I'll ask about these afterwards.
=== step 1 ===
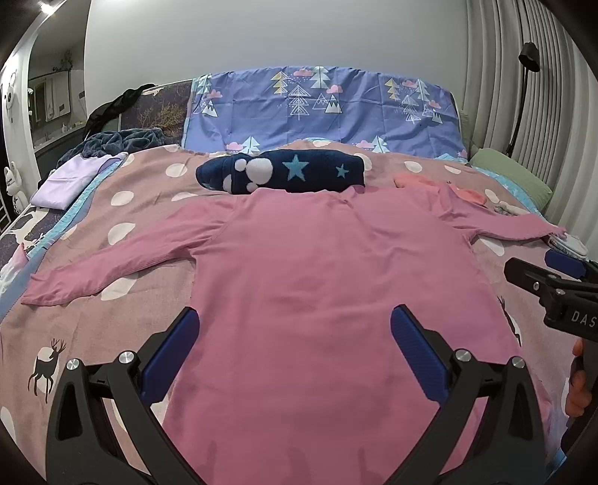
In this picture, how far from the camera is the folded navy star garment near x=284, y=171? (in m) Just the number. 0.46
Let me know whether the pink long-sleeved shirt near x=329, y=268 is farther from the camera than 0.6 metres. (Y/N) N
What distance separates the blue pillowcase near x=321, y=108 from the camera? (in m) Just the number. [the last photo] 0.95
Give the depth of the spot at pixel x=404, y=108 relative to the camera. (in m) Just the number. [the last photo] 0.96
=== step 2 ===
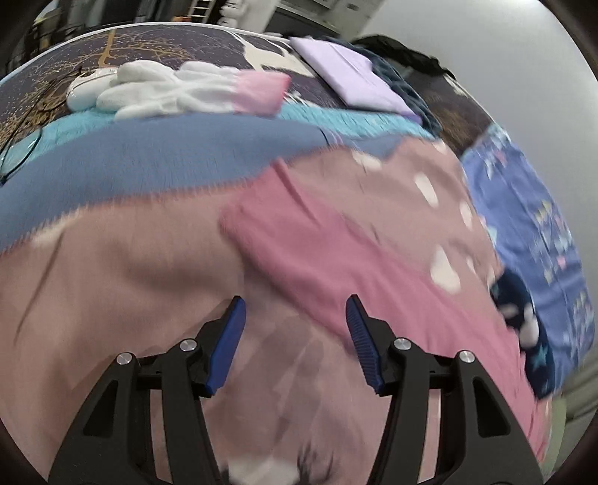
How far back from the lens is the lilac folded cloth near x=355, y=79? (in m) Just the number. 0.39
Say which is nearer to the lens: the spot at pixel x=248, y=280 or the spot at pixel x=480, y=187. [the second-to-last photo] spot at pixel x=248, y=280
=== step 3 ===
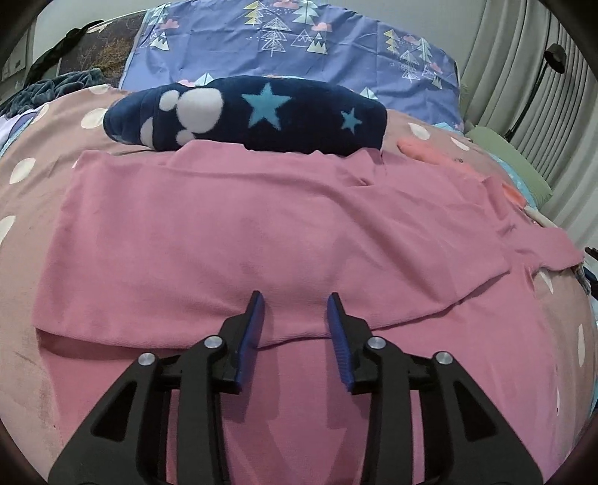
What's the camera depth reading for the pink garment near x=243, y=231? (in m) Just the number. 0.13
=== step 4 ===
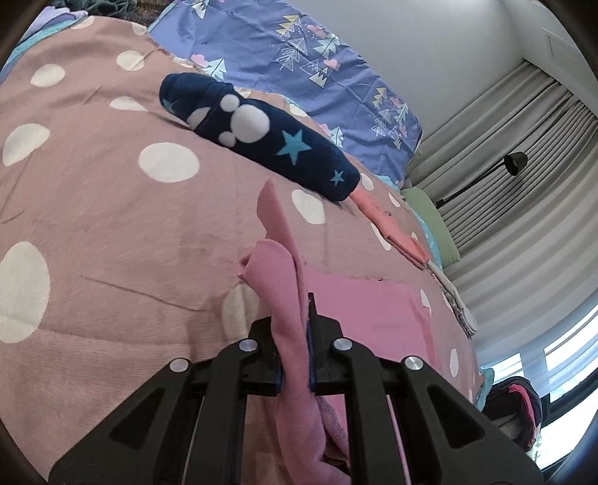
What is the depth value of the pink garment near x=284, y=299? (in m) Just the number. 0.10
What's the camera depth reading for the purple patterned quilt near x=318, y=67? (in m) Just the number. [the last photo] 0.76
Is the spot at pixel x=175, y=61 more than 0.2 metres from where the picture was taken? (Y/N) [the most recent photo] Y
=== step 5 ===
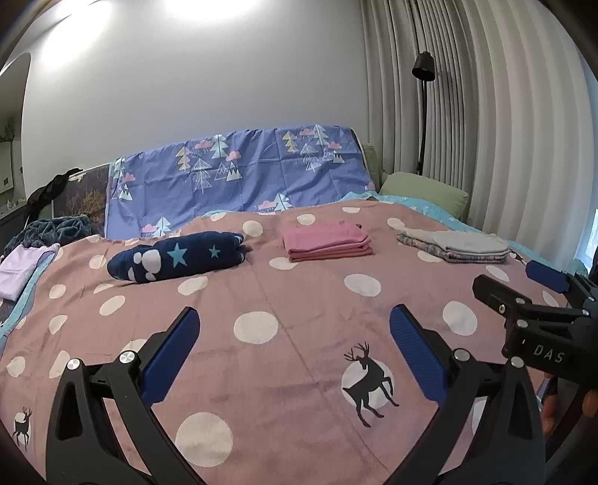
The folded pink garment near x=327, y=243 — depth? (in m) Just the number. 0.52
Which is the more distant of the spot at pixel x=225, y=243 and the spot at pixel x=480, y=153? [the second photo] spot at pixel x=480, y=153
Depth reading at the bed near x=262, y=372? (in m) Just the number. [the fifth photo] 0.25
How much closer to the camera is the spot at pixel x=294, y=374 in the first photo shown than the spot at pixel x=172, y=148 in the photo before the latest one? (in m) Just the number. 0.03
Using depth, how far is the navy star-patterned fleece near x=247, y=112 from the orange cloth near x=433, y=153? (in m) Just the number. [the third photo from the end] 0.35
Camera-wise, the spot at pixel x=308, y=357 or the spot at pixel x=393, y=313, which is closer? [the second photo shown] spot at pixel x=308, y=357
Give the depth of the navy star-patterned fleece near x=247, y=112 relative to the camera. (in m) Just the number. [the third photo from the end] 0.22
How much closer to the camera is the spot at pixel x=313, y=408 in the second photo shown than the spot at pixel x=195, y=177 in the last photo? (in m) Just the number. 0.94
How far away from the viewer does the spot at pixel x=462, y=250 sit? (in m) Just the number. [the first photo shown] 0.29
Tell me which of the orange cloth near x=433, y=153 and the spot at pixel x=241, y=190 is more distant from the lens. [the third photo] orange cloth near x=433, y=153
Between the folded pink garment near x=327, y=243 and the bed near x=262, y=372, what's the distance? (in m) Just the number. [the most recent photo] 0.33
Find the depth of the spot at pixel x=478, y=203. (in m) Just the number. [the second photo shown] 0.67
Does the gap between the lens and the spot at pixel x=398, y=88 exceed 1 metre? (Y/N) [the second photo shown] N
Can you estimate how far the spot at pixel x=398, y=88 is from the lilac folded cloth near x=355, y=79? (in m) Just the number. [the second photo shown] 0.40
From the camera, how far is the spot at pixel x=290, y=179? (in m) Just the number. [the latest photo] 1.19
